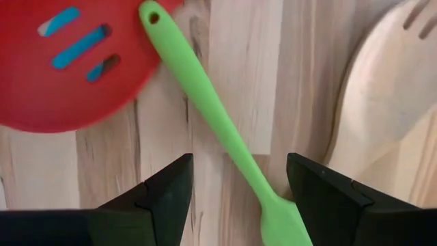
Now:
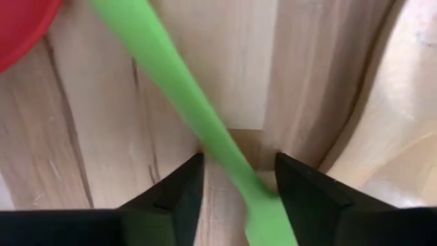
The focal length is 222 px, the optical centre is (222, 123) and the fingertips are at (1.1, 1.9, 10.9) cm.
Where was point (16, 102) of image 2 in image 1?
[104, 136]
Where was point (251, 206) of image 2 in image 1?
[266, 209]
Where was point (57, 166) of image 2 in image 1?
[121, 183]
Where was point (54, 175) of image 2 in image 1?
[117, 191]
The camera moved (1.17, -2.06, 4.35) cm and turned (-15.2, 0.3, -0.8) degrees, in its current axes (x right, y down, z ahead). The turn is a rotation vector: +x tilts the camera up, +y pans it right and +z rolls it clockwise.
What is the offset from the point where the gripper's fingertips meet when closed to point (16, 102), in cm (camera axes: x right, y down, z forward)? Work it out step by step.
In image 1: (104, 136)
Lens distortion: small
With the camera's turn undone = (104, 136) rotated by (15.2, -0.3, 0.8) degrees = (100, 75)
Disparity in x = 100 - 16 = 84 px
Pixels from centre = 100 - 222 = -122 px
Depth = (focal length · move right - pixels from centre · move ahead) / disparity = (222 · 1.17 - (-122) · 4.35) / 84 = (259.74 - (-530.7)) / 84 = 790.44 / 84 = 9.4 cm
Right of the camera = (x - centre x) · depth / focal length = (16 - 222) · 9.4 / 222 = -8.7 cm
Down from the camera = (y - centre y) · depth / focal length = (102 - 123) · 9.4 / 222 = -0.9 cm
Offset = (right, down, depth) - fingertips = (-8.7, -0.9, 9.4) - (1.1, 1.9, 10.9) = (-9.8, -2.8, -1.5) cm
If I closed now, would that point be between the fingertips? no
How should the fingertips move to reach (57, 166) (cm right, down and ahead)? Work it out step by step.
In image 1: (121, 183)
Lens distortion: small
With the camera's turn undone = (121, 183) rotated by (15.2, -0.3, 0.8) degrees = (123, 121)
Disparity in x = 123 - 57 = 66 px
Pixels from centre = 123 - 222 = -99 px
Depth = (focal length · move right - pixels from centre · move ahead) / disparity = (222 · 1.17 - (-99) · 4.35) / 66 = (259.74 - (-430.65)) / 66 = 690.39 / 66 = 10.5 cm
Right of the camera = (x - centre x) · depth / focal length = (57 - 222) · 10.5 / 222 = -7.8 cm
Down from the camera = (y - centre y) · depth / focal length = (166 - 123) · 10.5 / 222 = 2.0 cm
Offset = (right, down, depth) - fingertips = (-7.8, 2.0, 10.5) - (1.1, 1.9, 10.9) = (-8.9, 0.1, -0.4) cm
If I closed now, would that point be between the fingertips? no
